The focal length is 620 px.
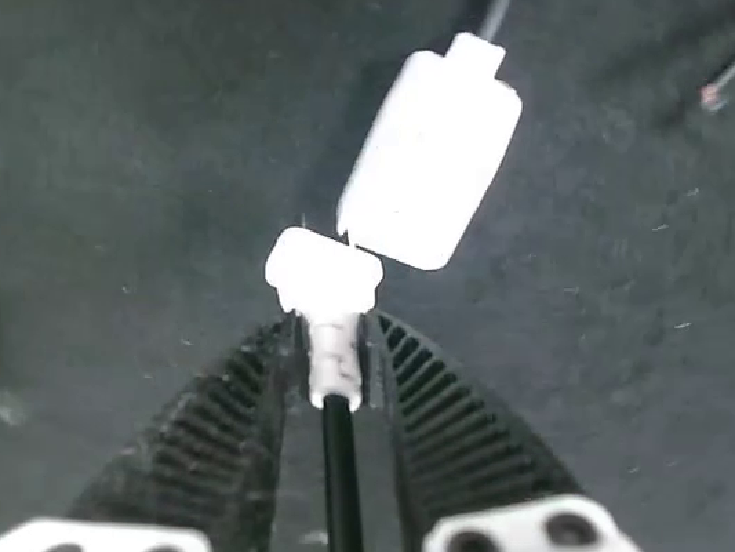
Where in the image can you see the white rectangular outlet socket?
(429, 174)

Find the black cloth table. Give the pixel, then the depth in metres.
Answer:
[652,381], 0.209 metres

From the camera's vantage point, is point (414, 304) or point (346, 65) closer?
point (346, 65)

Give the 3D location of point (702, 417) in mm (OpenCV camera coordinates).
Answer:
(115, 48, 218)

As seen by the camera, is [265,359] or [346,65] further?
[346,65]

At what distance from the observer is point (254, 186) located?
0.174 metres

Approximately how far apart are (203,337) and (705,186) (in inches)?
6.09

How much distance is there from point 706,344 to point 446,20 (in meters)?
0.132

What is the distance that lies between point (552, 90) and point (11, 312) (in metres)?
0.172

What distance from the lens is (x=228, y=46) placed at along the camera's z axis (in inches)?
6.10

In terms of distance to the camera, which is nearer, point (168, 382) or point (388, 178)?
point (388, 178)

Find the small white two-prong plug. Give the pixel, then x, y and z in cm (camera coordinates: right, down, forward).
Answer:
[323, 271], at (-1.0, -0.1, 13.9)

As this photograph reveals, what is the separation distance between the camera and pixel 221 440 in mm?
95

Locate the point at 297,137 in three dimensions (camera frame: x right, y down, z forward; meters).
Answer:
(-0.019, -0.037, 0.167)

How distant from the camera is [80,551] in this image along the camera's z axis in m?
0.075

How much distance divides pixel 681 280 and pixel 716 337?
0.086 feet

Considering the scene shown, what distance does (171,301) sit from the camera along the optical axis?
19.4 centimetres

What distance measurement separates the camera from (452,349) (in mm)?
203

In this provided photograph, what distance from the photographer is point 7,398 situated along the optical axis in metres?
0.214

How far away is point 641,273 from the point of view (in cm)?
18.7
